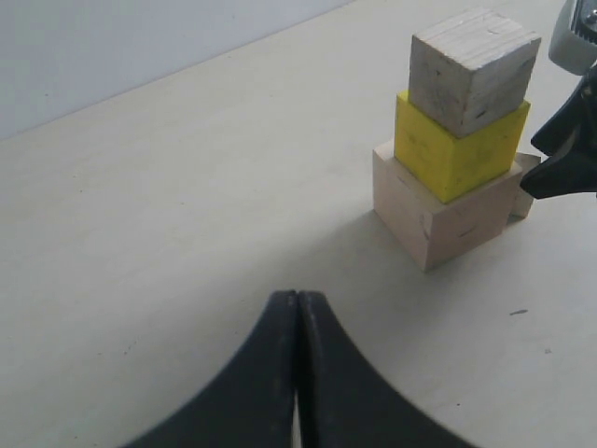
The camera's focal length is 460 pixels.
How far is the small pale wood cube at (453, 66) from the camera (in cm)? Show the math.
True span ≈ 7.0 cm
Endpoints: (411, 52), (525, 90)
Apparent span = √((525 - 411)² + (90 - 52)²) = 120 px
Depth = focal length × true span / apparent span = 460 × 7.0 / 120 = 26.8 cm
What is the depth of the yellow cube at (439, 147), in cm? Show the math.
True span ≈ 8.2 cm
Endpoints: (395, 144), (514, 154)
Apparent span = √((514 - 395)² + (154 - 144)²) = 119 px
Depth = focal length × true span / apparent span = 460 × 8.2 / 119 = 31.7 cm
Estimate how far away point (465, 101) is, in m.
0.257
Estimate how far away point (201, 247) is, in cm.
42.8
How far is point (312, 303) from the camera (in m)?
0.107
